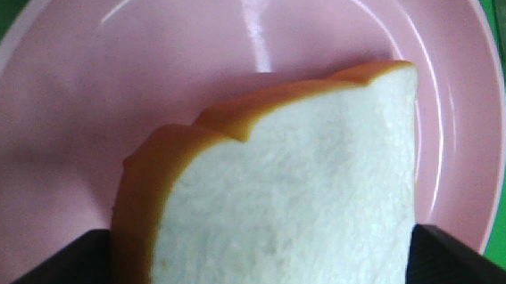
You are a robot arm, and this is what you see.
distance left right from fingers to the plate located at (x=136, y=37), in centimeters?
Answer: left: 3.9 cm
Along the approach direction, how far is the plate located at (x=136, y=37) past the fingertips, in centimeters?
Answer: around 4.3 cm
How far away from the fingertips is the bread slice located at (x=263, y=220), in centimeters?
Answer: around 1.0 cm
